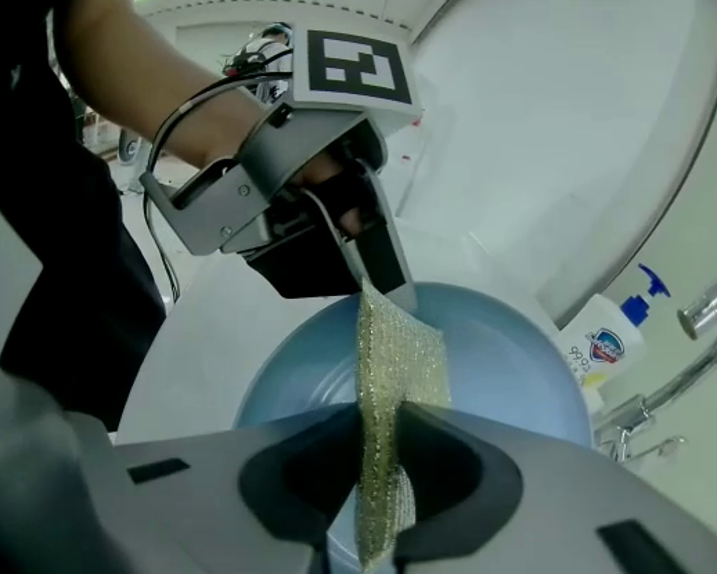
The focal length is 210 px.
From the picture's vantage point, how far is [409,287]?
0.404 ft

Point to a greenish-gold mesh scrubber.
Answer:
(396,387)

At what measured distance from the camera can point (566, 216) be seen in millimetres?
259

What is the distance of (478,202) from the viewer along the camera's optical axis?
20.63 inches

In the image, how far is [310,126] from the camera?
0.075 m

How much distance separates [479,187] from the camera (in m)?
0.526

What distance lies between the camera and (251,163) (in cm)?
8.3

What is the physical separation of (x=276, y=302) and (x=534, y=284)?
17.16 inches

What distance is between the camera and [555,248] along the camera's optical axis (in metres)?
0.278

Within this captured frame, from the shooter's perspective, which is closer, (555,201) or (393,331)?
(393,331)

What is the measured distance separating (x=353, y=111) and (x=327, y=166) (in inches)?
1.26

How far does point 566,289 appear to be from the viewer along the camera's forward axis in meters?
0.299

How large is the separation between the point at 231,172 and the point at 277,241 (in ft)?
0.198

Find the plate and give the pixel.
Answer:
[516,372]

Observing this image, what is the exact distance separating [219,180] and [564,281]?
495 millimetres

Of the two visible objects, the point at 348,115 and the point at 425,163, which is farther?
the point at 425,163

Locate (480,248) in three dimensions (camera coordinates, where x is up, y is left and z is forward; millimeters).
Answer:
(96, -289, 444)

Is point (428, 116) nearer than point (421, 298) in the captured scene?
No

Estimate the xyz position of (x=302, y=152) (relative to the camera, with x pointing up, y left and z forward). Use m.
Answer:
(0.054, 0.024, 0.077)
